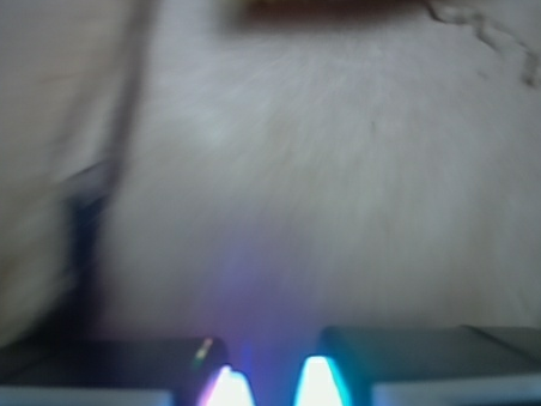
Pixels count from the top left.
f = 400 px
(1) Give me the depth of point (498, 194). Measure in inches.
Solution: Around 3.3 inches.
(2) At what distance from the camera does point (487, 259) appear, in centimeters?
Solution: Around 8.4 centimeters.
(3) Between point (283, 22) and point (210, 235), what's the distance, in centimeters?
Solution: Around 4.4 centimeters.
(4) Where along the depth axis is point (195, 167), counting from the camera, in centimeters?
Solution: Around 7.8 centimeters.
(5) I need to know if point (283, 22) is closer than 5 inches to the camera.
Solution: Yes.
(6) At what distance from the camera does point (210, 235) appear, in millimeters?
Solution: Around 80 millimeters.
